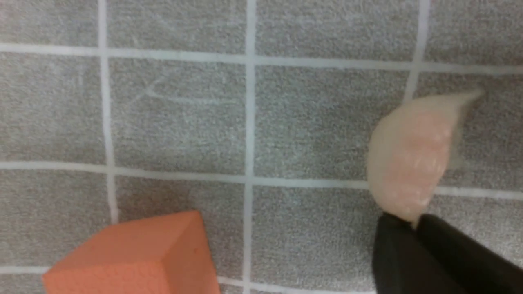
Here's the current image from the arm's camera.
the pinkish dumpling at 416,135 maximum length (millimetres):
38
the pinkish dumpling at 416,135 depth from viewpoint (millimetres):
107
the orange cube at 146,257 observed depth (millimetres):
97
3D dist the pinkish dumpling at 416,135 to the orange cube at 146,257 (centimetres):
8.2
